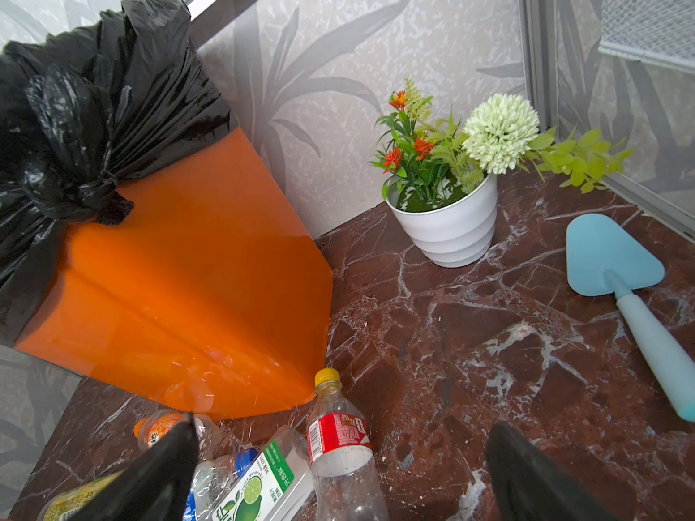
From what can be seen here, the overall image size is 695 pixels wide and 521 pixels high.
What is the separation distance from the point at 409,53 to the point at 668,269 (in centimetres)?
40.8

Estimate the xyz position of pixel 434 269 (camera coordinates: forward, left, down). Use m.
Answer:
(0.429, -0.121, 0.013)

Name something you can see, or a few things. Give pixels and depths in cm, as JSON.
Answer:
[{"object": "blue trowel", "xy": [665, 356], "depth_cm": 24.0}]

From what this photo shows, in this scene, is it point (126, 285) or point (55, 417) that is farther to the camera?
point (55, 417)

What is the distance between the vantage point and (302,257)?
0.432 m

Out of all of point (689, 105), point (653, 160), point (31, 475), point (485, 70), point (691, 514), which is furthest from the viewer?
point (31, 475)

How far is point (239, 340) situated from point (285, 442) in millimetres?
123

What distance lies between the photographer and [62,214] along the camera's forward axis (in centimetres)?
16.1

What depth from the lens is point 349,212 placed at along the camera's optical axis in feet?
1.980

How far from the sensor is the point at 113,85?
0.657 ft

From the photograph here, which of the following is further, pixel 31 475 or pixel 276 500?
pixel 31 475

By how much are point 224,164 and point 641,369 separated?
1.394ft

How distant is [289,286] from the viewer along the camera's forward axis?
0.380 m

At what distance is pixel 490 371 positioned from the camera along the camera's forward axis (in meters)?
0.315

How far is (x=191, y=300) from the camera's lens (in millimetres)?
250

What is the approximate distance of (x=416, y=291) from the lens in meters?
0.420

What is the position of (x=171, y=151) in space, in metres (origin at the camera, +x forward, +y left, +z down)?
(0.248, 0.147, -0.085)

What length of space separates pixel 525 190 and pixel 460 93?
0.193m
